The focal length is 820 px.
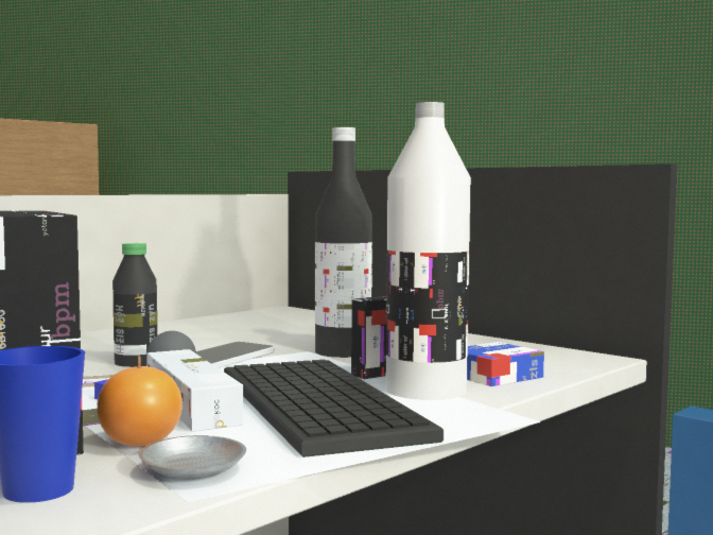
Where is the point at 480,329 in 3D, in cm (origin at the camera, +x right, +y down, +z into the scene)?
(19.3, 9.7, 129.3)

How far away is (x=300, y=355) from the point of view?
1.094m

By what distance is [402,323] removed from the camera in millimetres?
868

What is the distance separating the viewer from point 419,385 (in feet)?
2.841

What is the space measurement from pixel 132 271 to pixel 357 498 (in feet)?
2.306

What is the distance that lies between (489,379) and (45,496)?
20.32 inches

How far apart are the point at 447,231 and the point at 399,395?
0.181 m

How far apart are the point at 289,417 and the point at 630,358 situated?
553mm

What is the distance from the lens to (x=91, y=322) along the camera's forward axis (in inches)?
49.62

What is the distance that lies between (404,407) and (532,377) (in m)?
0.241

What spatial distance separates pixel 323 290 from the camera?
1085 mm

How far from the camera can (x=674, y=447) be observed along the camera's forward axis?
79.53 inches

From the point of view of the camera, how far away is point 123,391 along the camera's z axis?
0.673 metres

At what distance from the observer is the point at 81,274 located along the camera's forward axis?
1242mm

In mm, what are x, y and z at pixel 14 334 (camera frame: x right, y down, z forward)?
(-271, 53, 641)

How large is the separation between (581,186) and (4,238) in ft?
2.618

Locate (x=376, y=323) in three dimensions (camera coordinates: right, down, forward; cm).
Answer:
(2.3, 6.5, 96.0)

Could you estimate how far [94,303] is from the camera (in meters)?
1.262

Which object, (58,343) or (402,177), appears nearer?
(58,343)

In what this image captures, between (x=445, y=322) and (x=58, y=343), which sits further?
(x=445, y=322)
